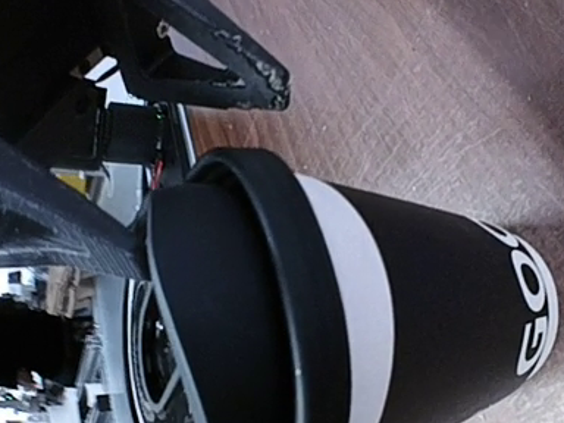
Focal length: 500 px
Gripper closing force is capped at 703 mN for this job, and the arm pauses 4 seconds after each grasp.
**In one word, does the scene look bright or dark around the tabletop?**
Bright

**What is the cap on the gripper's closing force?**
703 mN

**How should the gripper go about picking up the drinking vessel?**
Grip it gently around the sides of its body and keep it upright, in case there is liquid inside.

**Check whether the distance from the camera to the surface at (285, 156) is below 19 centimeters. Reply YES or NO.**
NO

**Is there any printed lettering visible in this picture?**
Yes, there are large white letters printed near the right edge.

